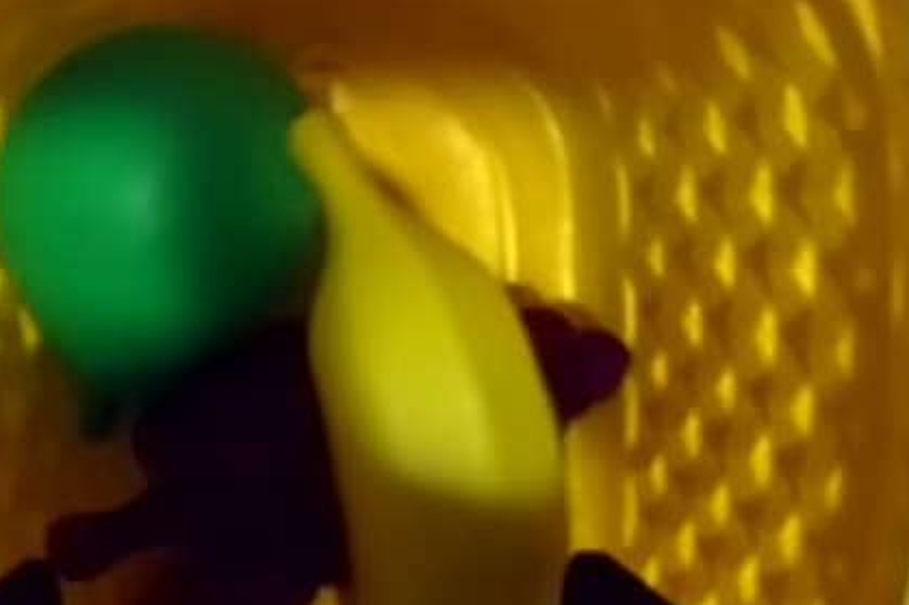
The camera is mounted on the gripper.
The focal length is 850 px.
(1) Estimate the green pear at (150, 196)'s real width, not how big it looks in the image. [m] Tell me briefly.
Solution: The real-world width of the green pear at (150, 196) is close to 0.059 m.
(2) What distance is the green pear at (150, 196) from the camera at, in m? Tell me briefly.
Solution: Relative to the camera, the green pear at (150, 196) sits at a depth of 0.129 m.
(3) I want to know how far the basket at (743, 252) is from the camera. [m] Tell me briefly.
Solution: The basket at (743, 252) appears at a camera distance of 0.163 m.
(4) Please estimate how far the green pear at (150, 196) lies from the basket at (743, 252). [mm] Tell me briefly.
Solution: The distance from the green pear at (150, 196) to the basket at (743, 252) is 120 mm.
